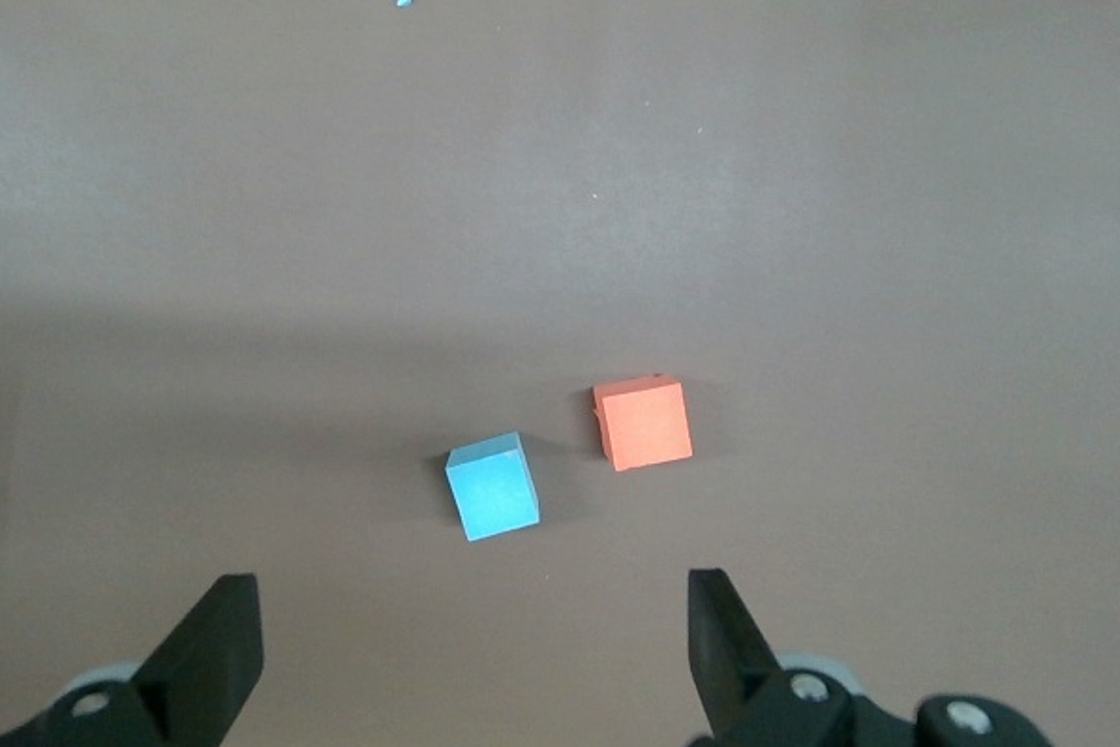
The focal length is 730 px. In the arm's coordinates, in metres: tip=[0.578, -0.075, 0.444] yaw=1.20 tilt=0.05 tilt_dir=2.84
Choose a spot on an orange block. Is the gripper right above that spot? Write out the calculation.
Orange block: pixel (642, 411)
Spot straight below the gripper: (508, 354)
Error right in the image: about 0.103 m
Error up in the image: about -0.039 m
Image right, in the arm's axes = (cos(yaw), sin(yaw)) = (cos(1.20), sin(1.20)) = (0.362, 0.932)
Image up, in the arm's axes = (-sin(yaw), cos(yaw)) = (-0.932, 0.362)
Move = error right * image right + error up * image up = 0.103 * (0.362, 0.932) + (-0.039) * (-0.932, 0.362) = (0.074, 0.082) m
New position = tip + move = (0.578, -0.075) + (0.074, 0.082) = (0.652, 0.007) m
Distance to move = sqrt(0.074^2 + 0.082^2) = 0.110 m
Lined up (within 0.02 m)? 0.110 >= 0.02, so no
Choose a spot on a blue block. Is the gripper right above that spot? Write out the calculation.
Blue block: pixel (488, 473)
Spot straight below the gripper: (508, 354)
Error right in the image: about -0.016 m
Error up in the image: about -0.087 m
Image right, in the arm's axes = (cos(yaw), sin(yaw)) = (cos(1.20), sin(1.20)) = (0.362, 0.932)
Image up, in the arm's axes = (-sin(yaw), cos(yaw)) = (-0.932, 0.362)
Move = error right * image right + error up * image up = -0.016 * (0.362, 0.932) + (-0.087) * (-0.932, 0.362) = (0.075, -0.046) m
New position = tip + move = (0.578, -0.075) + (0.075, -0.046) = (0.653, -0.121) m
Distance to move = sqrt(0.075^2 + (-0.046)^2) = 0.088 m
Lined up (within 0.02 m)? 0.088 >= 0.02, so no
